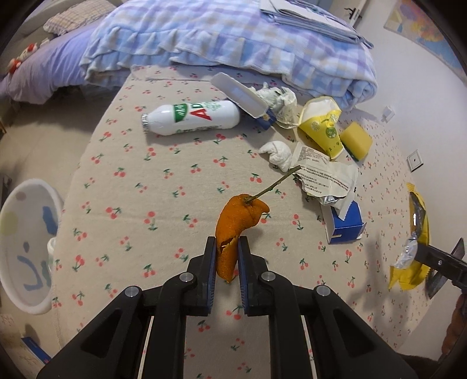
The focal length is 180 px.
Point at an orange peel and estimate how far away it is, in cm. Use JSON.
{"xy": [238, 221], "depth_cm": 11.1}
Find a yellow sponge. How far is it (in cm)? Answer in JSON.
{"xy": [355, 140], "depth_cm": 24.8}
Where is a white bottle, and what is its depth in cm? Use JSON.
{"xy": [192, 117], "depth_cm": 18.6}
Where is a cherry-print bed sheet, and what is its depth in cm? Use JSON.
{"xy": [145, 174], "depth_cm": 17.7}
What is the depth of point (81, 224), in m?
0.138
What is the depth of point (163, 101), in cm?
23.2
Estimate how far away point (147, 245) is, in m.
0.148
